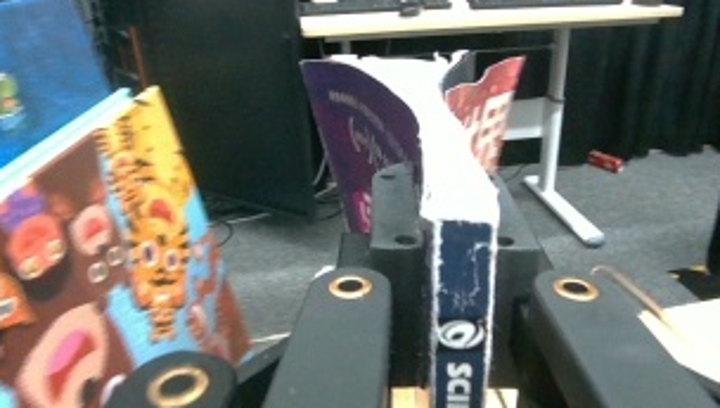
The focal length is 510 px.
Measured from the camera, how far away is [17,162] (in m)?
0.139

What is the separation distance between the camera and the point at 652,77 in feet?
6.722

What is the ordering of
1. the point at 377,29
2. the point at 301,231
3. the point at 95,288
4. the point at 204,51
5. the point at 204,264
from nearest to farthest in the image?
1. the point at 95,288
2. the point at 204,264
3. the point at 377,29
4. the point at 204,51
5. the point at 301,231

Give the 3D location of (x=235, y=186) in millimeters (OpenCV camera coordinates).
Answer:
(-423, -63, 1778)

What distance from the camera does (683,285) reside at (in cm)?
144.3

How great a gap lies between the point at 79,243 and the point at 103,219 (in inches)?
0.50

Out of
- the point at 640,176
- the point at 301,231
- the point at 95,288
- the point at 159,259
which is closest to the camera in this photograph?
the point at 95,288

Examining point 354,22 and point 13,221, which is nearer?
point 13,221

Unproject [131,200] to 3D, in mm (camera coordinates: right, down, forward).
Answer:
(-75, -1, 172)

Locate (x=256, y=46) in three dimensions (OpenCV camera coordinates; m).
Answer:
(-0.291, -0.449, 1.451)

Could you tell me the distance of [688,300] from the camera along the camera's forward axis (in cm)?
138.7

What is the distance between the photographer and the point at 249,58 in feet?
4.869

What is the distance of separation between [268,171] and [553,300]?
162.1cm

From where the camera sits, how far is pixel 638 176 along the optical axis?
6.706 feet

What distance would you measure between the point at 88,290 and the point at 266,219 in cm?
179.0

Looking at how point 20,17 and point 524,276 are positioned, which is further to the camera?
point 20,17

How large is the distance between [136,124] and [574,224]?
1.704m

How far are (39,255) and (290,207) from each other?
155.4cm

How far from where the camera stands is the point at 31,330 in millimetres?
126

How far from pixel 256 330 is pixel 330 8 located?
0.916m

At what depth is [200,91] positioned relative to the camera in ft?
5.473

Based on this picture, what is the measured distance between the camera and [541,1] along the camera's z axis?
143.0cm

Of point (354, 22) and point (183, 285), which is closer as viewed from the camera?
point (183, 285)
